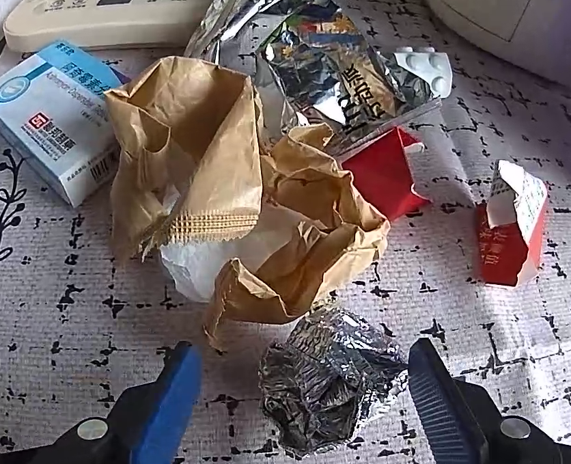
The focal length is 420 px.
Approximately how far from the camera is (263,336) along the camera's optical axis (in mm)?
156

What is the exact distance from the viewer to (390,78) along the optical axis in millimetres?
177

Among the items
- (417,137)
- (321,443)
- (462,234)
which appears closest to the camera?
(321,443)

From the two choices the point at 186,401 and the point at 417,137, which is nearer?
the point at 186,401

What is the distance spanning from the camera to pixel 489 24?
262 millimetres

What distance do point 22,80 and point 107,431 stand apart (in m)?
0.204

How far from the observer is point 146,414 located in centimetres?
8.0

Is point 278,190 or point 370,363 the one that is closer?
point 370,363

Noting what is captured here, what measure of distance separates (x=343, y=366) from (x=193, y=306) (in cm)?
7.1

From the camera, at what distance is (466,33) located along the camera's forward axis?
281 mm

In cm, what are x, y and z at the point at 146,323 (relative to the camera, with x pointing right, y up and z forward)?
(-5.4, -3.5, 15.4)

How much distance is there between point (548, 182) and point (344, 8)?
0.667ft

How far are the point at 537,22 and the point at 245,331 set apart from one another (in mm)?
289

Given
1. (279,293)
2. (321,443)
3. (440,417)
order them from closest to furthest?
(440,417) → (321,443) → (279,293)

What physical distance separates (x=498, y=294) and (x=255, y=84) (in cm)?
14.9

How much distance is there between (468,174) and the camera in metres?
0.217

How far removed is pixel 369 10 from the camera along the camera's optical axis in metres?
0.305

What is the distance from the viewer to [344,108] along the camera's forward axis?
0.599ft

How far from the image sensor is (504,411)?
0.481 feet

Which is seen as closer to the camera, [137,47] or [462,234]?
[462,234]

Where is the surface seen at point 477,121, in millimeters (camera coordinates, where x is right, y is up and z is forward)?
(121, 71, 241)

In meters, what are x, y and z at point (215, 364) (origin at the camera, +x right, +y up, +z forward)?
(-0.026, -0.049, 0.148)
